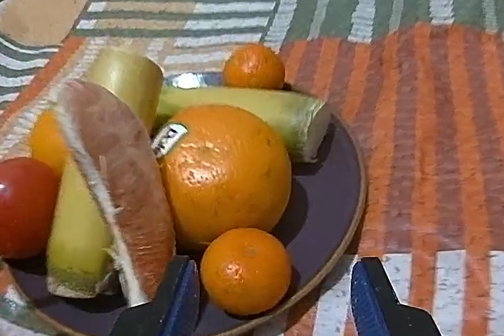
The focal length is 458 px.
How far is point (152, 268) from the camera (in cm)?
14.9
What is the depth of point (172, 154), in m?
0.184
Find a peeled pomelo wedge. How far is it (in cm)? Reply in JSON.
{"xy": [122, 180], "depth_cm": 14.9}
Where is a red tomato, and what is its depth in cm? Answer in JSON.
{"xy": [13, 206], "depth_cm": 17.9}
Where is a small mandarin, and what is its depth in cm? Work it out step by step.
Location: (244, 269)
Endpoints: (229, 230), (263, 313)
Span in pixels = √((263 − 229)² + (313 − 230)²) = 90 px
Actual span ≈ 3.4 cm
Depth = focal length × actual span ÷ span in pixels = 458 × 3.4 ÷ 90 = 17.3 cm
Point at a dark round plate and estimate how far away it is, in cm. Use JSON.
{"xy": [344, 180], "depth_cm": 22.0}
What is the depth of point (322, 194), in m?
0.219
